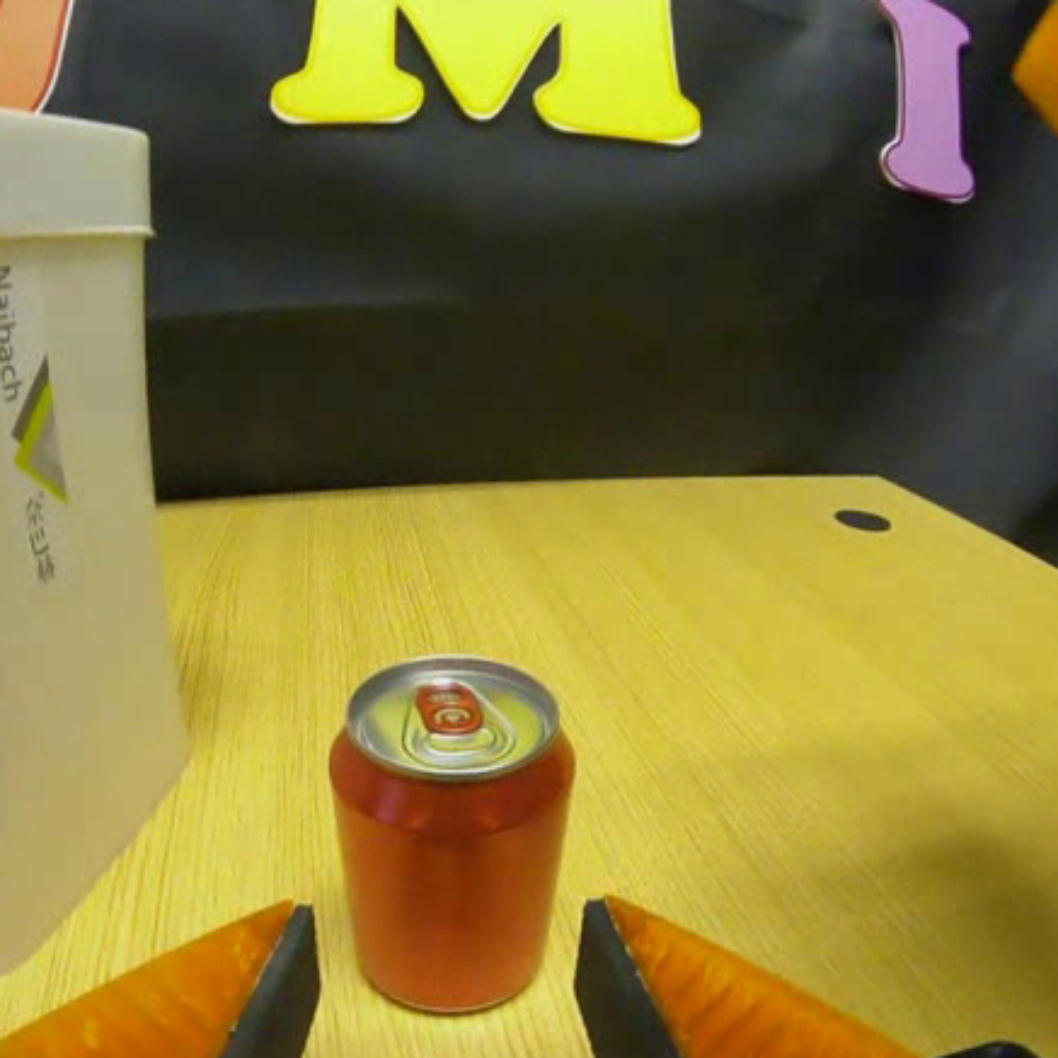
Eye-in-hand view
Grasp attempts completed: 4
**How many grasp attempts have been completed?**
A total of 4 grasp attempts have been completed.

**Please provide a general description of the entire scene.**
A red can with a silver top stands on a light wooden table, between two orange and black gripper fingers. A pale container with printed markings is on the left. Behind the table hangs a dark backdrop bearing colourful letter shapes.

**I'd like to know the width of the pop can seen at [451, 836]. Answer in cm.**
The pop can seen at [451, 836]: about 5.2 cm.

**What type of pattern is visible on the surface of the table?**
A wood grain pattern

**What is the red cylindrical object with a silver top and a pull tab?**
A beverage can

